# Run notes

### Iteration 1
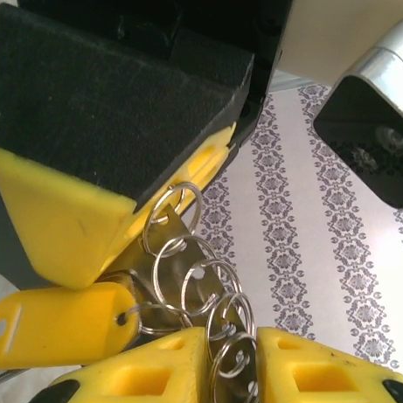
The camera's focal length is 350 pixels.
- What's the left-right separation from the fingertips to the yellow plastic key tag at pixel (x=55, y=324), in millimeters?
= left by 46

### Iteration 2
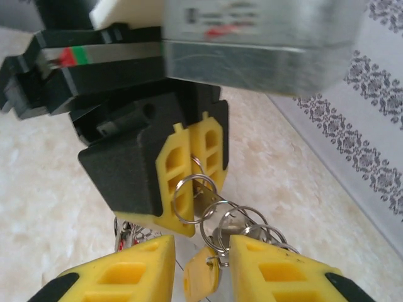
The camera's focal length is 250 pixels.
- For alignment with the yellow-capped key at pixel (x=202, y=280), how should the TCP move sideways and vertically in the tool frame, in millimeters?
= left by 0; down by 37

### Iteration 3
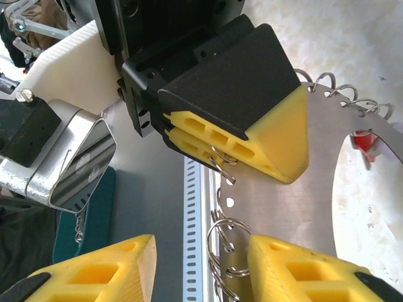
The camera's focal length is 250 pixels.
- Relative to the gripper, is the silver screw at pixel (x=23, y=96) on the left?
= yes

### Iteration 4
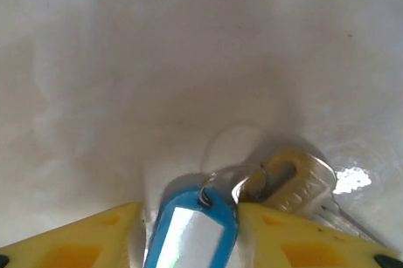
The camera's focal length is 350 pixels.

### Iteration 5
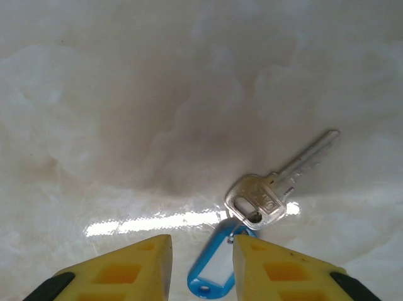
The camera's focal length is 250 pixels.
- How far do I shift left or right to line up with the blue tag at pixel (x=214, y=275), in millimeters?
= right by 6

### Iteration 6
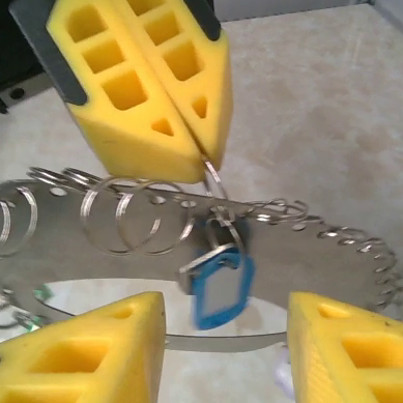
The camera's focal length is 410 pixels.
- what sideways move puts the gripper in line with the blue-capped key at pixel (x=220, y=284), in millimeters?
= left by 2
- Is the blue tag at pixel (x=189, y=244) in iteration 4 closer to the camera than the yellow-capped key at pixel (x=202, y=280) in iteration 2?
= yes
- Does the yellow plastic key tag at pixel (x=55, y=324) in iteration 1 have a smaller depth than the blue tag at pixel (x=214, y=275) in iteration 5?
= yes
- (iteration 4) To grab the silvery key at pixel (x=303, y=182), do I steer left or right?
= right
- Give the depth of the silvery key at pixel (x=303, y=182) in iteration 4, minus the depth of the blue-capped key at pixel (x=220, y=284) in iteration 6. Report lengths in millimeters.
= -42
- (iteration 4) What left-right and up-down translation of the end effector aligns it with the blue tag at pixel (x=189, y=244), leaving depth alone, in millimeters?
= left by 1; down by 2
